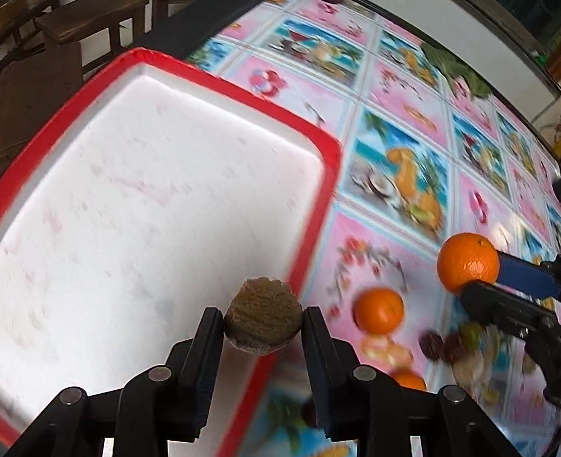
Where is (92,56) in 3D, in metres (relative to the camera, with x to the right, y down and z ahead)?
(-0.855, -0.812, 1.047)

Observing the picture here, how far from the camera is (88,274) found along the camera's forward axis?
164 millimetres

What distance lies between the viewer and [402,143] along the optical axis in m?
0.321

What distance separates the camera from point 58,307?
148 mm

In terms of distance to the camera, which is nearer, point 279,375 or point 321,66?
point 279,375

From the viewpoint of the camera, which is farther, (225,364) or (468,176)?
(468,176)

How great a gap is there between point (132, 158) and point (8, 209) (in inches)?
4.08

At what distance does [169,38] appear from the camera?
0.939ft

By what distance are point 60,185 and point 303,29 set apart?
37.7 cm

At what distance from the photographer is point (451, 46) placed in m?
0.897

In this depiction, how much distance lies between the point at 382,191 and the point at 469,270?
16.0cm

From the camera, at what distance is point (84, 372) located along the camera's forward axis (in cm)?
14.0

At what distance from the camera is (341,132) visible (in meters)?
0.296

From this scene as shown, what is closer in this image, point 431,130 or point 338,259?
point 338,259

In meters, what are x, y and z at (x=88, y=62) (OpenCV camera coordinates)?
(-0.863, -0.777, 1.041)

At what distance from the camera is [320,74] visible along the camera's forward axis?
33.0 centimetres

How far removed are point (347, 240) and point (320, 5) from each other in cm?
45.7
